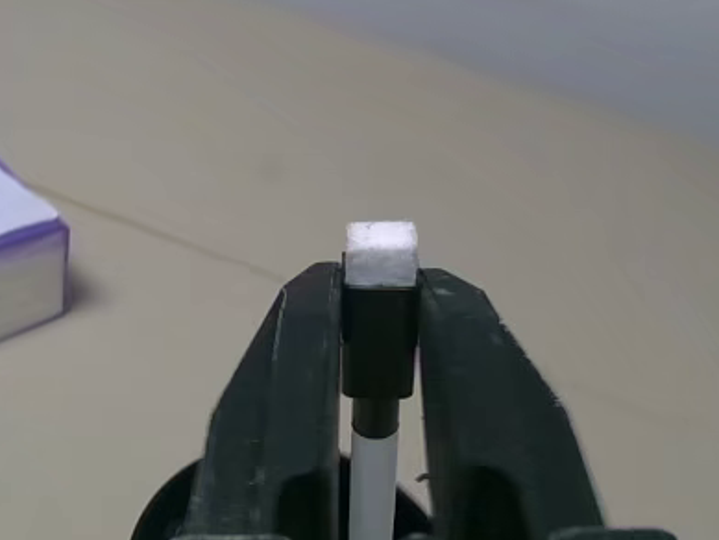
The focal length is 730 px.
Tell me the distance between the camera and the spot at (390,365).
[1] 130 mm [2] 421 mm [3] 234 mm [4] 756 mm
1

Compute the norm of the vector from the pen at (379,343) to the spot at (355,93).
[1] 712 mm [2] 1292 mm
1

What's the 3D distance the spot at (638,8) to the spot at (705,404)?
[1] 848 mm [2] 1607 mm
1

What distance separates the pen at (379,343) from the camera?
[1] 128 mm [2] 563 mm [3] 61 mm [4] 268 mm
1

